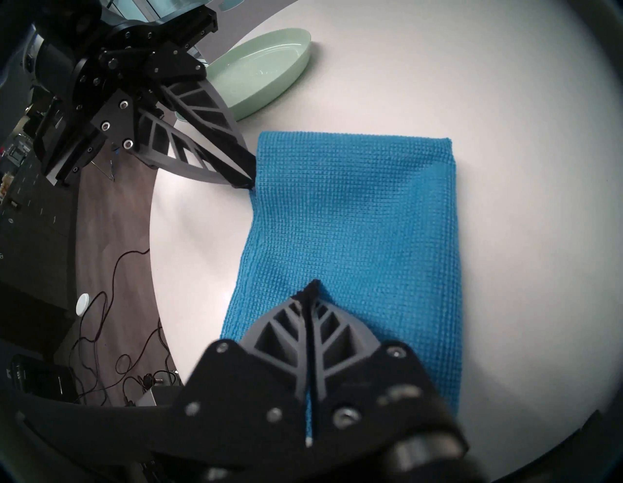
- Range to the plate seen at (259, 72) (mm)? Number only.
= 276
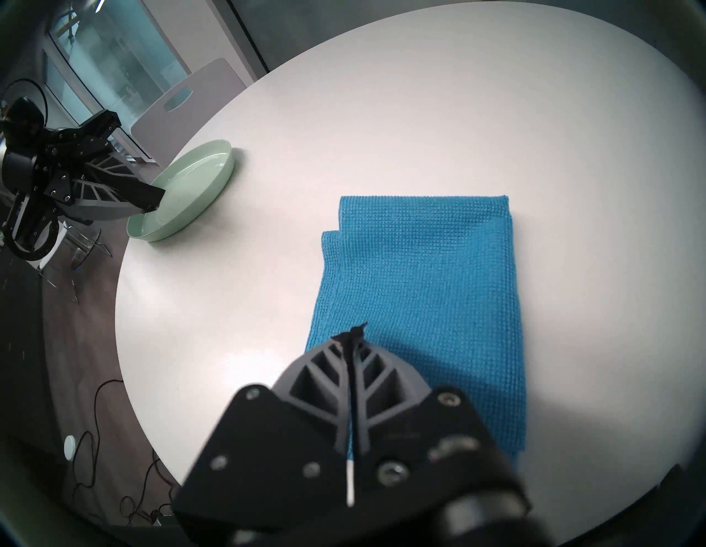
- Range to the blue napkin seen at (420, 268) (mm)? Number only.
= 157
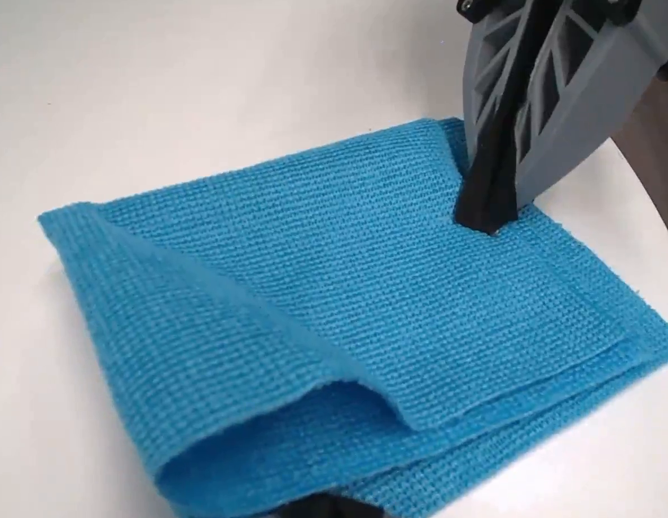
- Range to the napkin seen at (341, 308) (mm)? Number only.
= 158
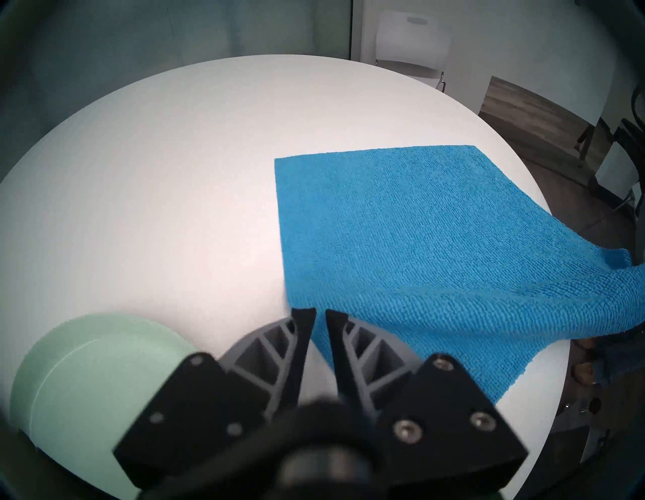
- Range to the cloth seen at (419, 245) (mm)? Number only.
= 177
